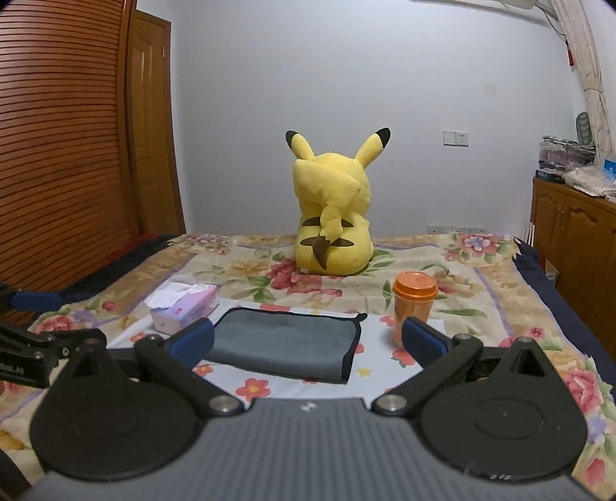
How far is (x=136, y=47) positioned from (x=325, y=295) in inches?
80.88

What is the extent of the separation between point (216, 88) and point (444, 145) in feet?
5.162

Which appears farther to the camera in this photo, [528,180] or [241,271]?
[528,180]

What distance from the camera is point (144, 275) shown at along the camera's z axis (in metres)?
0.831

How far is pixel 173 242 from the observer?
1103 mm

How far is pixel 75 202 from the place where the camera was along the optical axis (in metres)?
0.714

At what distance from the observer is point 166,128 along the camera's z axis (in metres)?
1.781

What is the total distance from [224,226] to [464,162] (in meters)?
1.734

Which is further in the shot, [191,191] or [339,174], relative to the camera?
[191,191]

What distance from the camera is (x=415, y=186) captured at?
5.472 ft

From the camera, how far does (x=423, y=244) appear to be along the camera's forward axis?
3.252 feet

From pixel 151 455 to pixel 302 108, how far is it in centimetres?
187.1

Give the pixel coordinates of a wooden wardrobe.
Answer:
(65, 146)

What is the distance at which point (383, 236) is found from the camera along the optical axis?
183.2 centimetres

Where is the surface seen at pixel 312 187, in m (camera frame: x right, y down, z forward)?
(0.007, -0.182, 0.772)

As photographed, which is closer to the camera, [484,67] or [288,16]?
[484,67]

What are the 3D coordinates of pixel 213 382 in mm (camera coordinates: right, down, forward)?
(-166, 221, 434)

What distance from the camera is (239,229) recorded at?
205.1cm
